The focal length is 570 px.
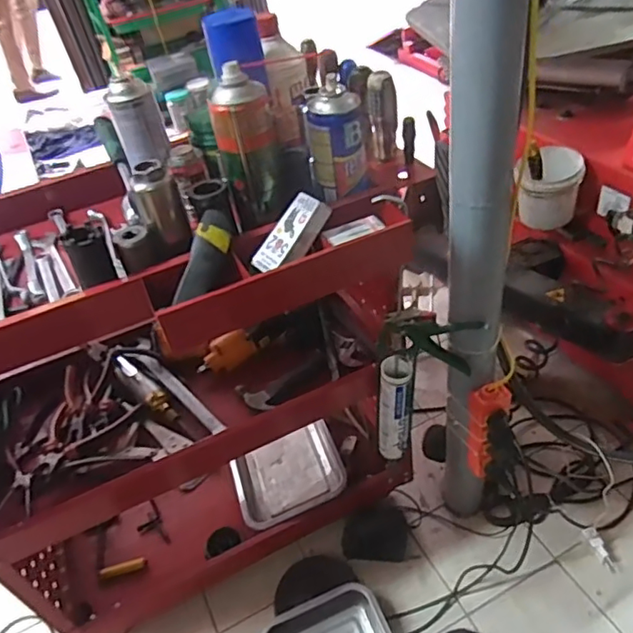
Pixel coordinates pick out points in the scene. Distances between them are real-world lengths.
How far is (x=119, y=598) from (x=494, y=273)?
0.90m

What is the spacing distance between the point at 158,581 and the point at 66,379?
1.395ft

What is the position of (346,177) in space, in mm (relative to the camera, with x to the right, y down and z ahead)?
(37, -170, 710)

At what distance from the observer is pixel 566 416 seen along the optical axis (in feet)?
4.21

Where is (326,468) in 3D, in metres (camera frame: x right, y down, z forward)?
(0.022, 0.316, 1.171)

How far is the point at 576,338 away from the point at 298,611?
711mm

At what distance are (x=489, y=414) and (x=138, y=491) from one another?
2.508ft

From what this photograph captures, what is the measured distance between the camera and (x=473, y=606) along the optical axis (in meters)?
0.99

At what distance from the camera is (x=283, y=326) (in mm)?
1004

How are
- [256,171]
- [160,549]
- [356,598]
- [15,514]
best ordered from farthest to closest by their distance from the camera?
[160,549]
[356,598]
[15,514]
[256,171]

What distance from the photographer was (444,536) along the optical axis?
43.69 inches

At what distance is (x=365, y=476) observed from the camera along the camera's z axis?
1155 mm

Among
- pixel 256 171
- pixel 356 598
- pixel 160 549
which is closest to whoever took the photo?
pixel 256 171

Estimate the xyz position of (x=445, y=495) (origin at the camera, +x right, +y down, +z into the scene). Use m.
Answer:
(0.267, 0.371, 1.153)

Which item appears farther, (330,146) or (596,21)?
(596,21)

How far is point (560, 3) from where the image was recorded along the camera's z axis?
1.26m

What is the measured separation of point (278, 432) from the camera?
1.29m

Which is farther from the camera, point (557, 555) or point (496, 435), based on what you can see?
point (557, 555)

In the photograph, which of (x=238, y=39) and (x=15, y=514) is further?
(x=15, y=514)

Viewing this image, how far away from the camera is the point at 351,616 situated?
0.99 m

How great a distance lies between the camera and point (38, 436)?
3.160 feet

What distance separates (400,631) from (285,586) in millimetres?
231

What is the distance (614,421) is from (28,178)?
7.680 ft
